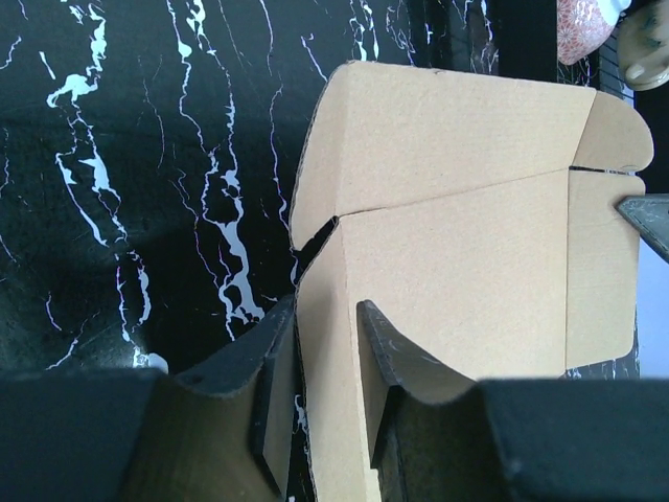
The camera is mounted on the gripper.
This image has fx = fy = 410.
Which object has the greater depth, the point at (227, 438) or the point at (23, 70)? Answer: point at (23, 70)
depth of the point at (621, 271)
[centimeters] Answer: 33.5
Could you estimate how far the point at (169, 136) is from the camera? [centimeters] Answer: 20.6
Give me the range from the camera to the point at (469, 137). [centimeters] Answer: 21.5
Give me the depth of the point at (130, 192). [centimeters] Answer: 19.4
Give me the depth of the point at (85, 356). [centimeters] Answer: 18.2
